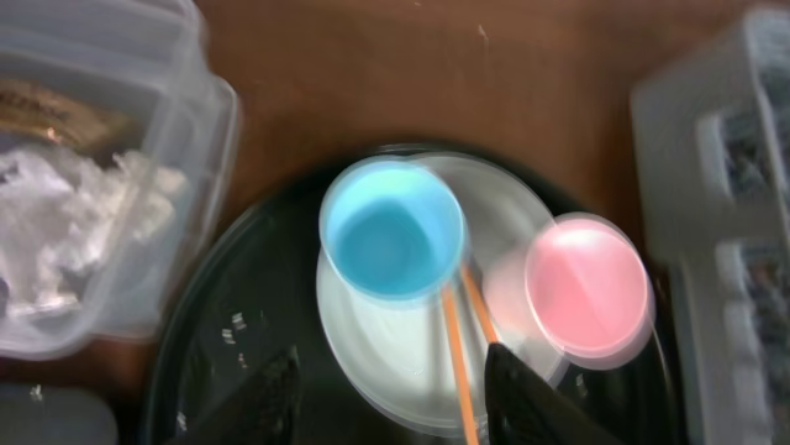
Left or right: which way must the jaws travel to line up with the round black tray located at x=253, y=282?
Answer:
left
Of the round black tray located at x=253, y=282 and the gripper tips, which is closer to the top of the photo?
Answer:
the round black tray located at x=253, y=282
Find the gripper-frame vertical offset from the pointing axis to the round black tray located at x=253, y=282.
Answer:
down by 8.6 cm
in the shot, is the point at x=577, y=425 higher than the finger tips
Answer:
no
